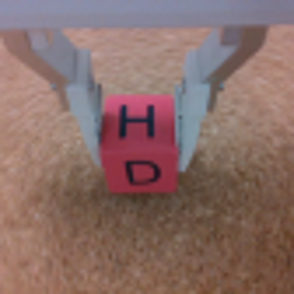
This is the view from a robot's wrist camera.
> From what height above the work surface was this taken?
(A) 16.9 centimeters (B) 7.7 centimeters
(A)
